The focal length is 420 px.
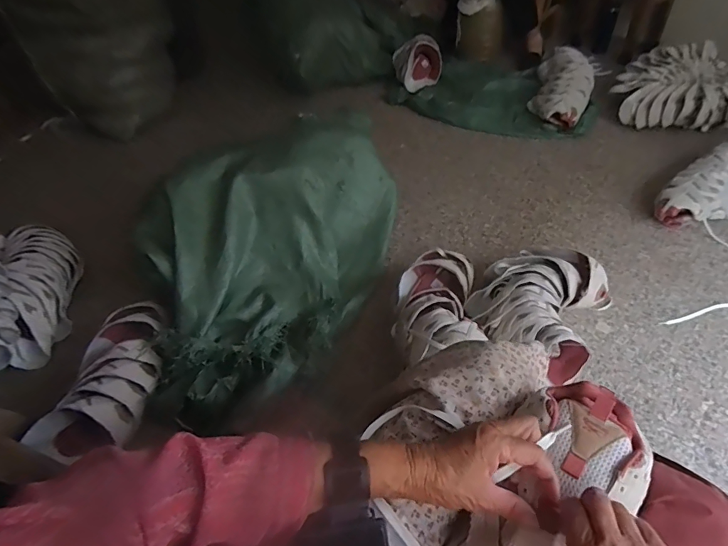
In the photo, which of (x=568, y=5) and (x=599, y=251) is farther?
(x=568, y=5)

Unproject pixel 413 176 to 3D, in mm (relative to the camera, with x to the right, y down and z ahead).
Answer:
(175, -332, 1439)

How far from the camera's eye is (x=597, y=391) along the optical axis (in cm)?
40.5

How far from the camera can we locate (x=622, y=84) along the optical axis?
1580 millimetres

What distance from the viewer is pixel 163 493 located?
30.6 centimetres

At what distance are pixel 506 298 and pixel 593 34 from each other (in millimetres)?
1847

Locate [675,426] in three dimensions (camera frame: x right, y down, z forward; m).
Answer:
(0.629, 0.310, 0.783)

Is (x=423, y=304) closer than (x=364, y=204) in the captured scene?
Yes

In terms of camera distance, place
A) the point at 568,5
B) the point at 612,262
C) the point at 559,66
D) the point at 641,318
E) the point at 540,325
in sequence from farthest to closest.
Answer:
the point at 568,5 > the point at 559,66 > the point at 612,262 > the point at 641,318 > the point at 540,325

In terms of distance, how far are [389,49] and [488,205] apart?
1.083m

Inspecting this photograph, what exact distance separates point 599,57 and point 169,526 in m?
2.514

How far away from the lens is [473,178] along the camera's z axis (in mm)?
1385

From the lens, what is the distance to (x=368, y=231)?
1178 millimetres

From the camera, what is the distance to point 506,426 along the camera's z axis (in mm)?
369

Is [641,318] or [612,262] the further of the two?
[612,262]

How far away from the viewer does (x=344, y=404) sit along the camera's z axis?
97.8cm

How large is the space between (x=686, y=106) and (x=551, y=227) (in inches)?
29.31

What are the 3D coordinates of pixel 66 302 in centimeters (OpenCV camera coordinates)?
(-78.2, 8.0, 117.9)

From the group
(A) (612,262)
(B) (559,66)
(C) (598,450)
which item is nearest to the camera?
(C) (598,450)

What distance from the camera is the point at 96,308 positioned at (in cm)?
121.0

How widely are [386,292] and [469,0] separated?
1.476 meters

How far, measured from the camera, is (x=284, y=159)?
3.691 feet

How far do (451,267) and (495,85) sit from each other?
110.6 cm
